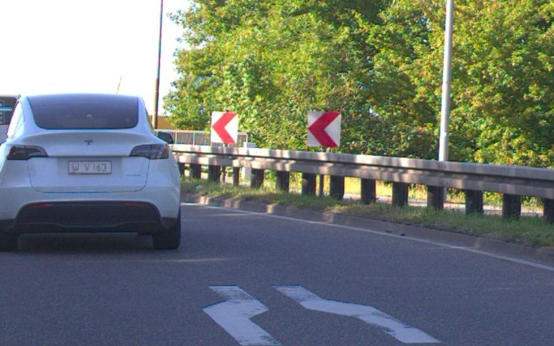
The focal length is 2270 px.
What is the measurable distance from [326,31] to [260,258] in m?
27.5

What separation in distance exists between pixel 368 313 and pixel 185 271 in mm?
4135

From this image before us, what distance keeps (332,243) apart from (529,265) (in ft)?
12.2

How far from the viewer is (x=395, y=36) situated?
56.6m

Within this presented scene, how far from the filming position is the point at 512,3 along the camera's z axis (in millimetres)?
49511

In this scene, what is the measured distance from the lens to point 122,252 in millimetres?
23728

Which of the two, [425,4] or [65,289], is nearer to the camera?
[65,289]

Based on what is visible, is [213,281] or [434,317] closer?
[434,317]

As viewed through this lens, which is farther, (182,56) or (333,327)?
(182,56)

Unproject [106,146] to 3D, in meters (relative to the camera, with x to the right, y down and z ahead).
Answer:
(-1.67, -0.25, 22.24)

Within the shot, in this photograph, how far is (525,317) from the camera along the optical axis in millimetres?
16242

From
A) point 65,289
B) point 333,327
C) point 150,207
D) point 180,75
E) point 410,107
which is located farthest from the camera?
point 180,75

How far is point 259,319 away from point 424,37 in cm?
4199

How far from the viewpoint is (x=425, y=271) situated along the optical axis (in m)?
20.8

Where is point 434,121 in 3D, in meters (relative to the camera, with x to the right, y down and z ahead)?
(3.43, -1.11, 49.53)

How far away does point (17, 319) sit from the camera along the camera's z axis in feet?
53.0

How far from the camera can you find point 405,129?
48.5 meters

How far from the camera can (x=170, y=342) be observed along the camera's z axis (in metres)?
14.5

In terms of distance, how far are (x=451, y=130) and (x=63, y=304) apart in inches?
1517

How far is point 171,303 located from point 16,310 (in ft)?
4.08

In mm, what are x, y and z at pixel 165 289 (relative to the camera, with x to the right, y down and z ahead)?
(-919, 957, 18842)

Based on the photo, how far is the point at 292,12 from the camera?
164ft

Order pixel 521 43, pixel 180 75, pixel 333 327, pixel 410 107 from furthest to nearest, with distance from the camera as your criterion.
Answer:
1. pixel 180 75
2. pixel 410 107
3. pixel 521 43
4. pixel 333 327
